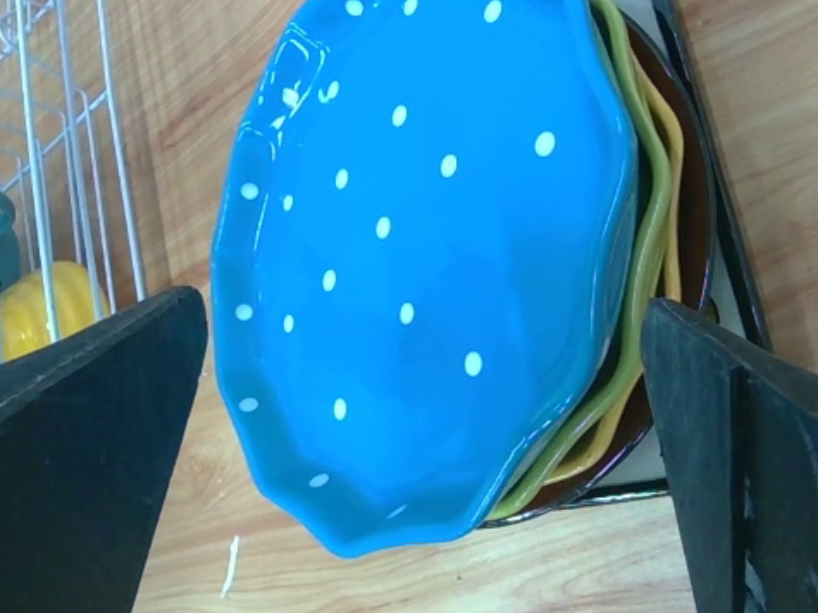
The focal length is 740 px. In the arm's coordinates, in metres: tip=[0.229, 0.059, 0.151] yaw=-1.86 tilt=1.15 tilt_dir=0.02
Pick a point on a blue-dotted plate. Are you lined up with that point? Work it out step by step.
Blue-dotted plate: pixel (422, 243)
Spot straight below the gripper: (536, 316)
Offset right in the image ~ -0.046 m
Offset up in the image ~ 0.024 m
Image right, in the arm's axes = (cos(yaw), sin(yaw)) = (cos(-1.86), sin(-1.86)) = (-0.285, -0.958)
Image up, in the arm's axes = (-sin(yaw), cos(yaw)) = (0.958, -0.285)
Move = offset right * image right + offset up * image up = -0.046 * (-0.285, -0.958) + 0.024 * (0.958, -0.285) = (0.036, 0.037) m
Target = tip + move = (0.229, 0.059) + (0.036, 0.037) = (0.265, 0.096) m
Distance to move = sqrt(0.036**2 + 0.037**2) = 0.052 m
Lined up (within 0.02 m)? 0.052 >= 0.02, so no
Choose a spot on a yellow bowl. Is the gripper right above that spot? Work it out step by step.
Yellow bowl: pixel (23, 300)
Spot straight below the gripper: (536, 316)
Offset right in the image ~ -0.341 m
Offset up in the image ~ 0.022 m
Image right, in the arm's axes = (cos(yaw), sin(yaw)) = (cos(-1.86), sin(-1.86)) = (-0.285, -0.958)
Image up, in the arm's axes = (-sin(yaw), cos(yaw)) = (0.958, -0.285)
Move = offset right * image right + offset up * image up = -0.341 * (-0.285, -0.958) + 0.022 * (0.958, -0.285) = (0.118, 0.320) m
Target = tip + move = (0.229, 0.059) + (0.118, 0.320) = (0.347, 0.379) m
Distance to move = sqrt(0.118**2 + 0.320**2) = 0.341 m
Lined up (within 0.02 m)? 0.341 >= 0.02, so no
